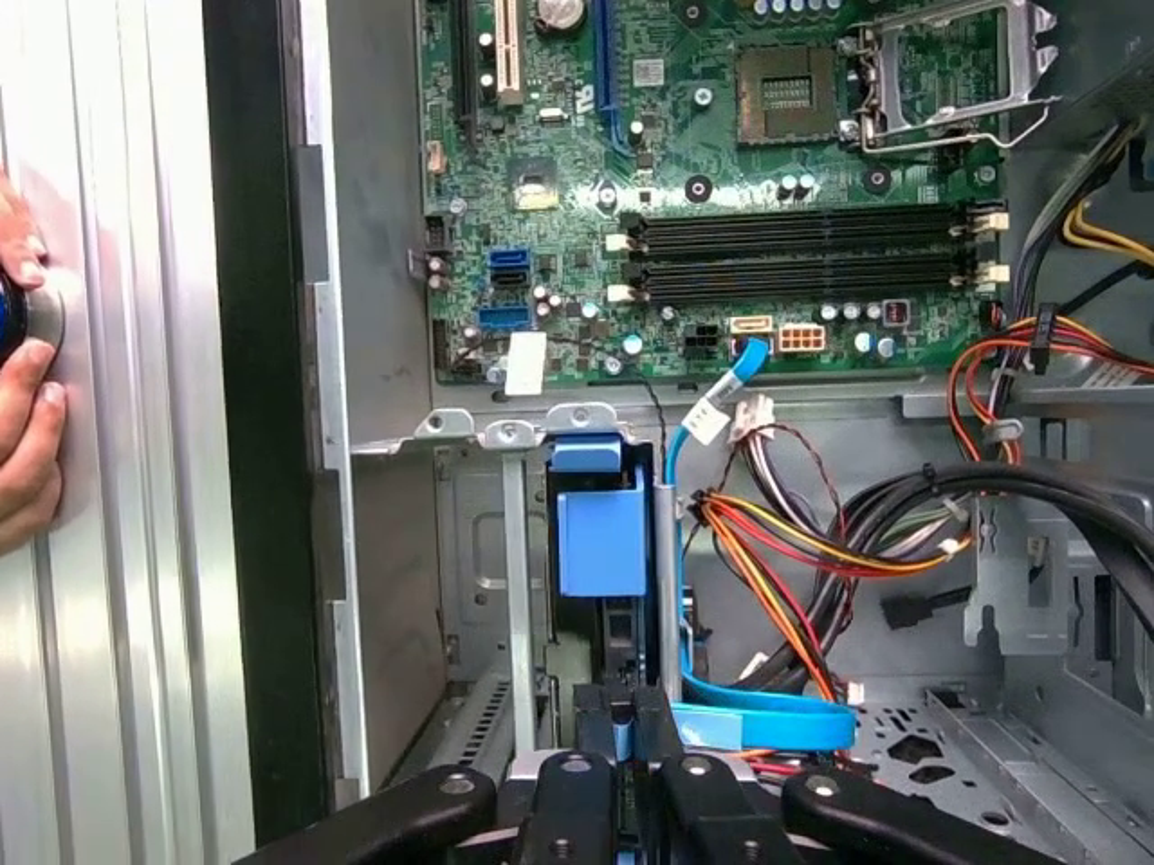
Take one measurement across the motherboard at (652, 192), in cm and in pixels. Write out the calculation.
Physical span ≈ 24.2 cm
Opposite edges: (424, 192), (999, 192)
Apparent span = 999 − 424 = 575 px
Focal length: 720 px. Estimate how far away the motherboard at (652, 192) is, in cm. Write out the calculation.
Depth = focal length × physical span ÷ apparent span = 720 × 24.2 ÷ 575 = 30.3 cm
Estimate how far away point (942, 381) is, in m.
0.306
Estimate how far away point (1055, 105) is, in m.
0.266
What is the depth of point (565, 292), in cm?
31.0
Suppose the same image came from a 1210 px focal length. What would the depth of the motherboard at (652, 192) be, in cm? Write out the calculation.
Depth = focal length × physical span ÷ apparent span = 1210 × 24.2 ÷ 575 = 50.9 cm
